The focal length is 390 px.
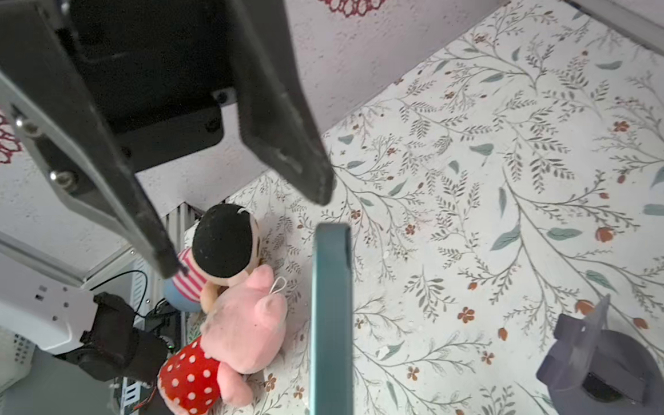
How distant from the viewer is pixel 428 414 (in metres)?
0.35

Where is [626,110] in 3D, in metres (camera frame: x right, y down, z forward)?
(0.324, -0.098, 0.424)

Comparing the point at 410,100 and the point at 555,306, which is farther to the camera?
the point at 410,100

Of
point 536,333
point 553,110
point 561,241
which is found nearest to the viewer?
point 536,333

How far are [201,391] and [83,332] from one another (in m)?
0.15

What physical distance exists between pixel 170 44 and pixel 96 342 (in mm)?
431

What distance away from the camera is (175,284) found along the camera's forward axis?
1.799 feet

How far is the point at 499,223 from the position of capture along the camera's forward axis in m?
0.43

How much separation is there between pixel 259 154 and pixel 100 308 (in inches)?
16.80

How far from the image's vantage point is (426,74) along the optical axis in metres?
0.62

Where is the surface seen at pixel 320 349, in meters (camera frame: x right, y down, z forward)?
(-0.002, 0.023, 0.065)

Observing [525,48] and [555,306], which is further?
[525,48]

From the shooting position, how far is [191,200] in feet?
2.59

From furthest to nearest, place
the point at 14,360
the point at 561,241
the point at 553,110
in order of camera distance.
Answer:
the point at 14,360 → the point at 553,110 → the point at 561,241

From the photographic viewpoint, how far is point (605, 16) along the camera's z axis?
518 millimetres

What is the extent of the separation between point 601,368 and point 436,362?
0.478ft

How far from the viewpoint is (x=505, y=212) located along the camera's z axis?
0.43 meters

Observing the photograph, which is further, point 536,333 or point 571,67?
point 571,67

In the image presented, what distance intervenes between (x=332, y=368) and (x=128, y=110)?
0.457 ft

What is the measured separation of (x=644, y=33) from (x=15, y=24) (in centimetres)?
60.8

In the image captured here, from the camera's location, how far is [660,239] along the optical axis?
0.34 meters

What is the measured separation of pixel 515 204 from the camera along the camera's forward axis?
0.43m

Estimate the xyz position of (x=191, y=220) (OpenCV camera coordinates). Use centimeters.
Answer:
(-27.8, 2.8, 77.0)
